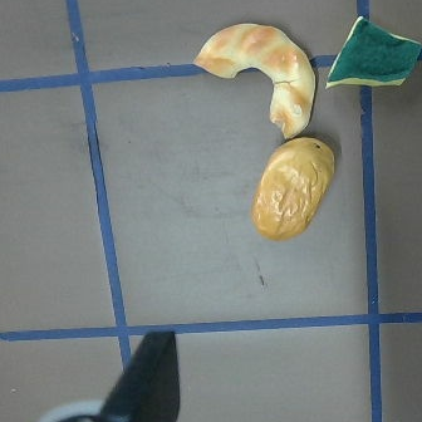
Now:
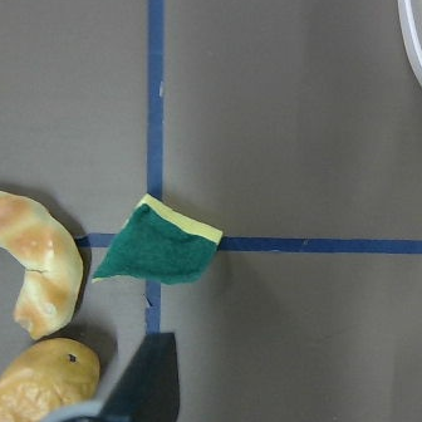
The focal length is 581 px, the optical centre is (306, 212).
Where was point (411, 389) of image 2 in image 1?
out of view
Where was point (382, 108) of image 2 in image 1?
out of view
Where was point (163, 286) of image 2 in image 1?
[375, 93]
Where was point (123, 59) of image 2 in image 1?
out of view
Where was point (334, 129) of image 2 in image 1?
out of view
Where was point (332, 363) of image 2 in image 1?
out of view
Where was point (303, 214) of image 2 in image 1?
out of view
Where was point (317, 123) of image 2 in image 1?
out of view
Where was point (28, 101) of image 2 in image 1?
out of view
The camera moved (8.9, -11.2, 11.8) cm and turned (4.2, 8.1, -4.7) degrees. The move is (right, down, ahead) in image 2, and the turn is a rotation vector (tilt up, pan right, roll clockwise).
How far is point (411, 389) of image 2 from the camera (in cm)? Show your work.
In image 1: out of view, so can't triangulate
Estimated depth ≈ 41.2 cm
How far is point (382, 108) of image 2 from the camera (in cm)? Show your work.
In image 1: out of view, so can't triangulate
Estimated depth ≈ 38.9 cm
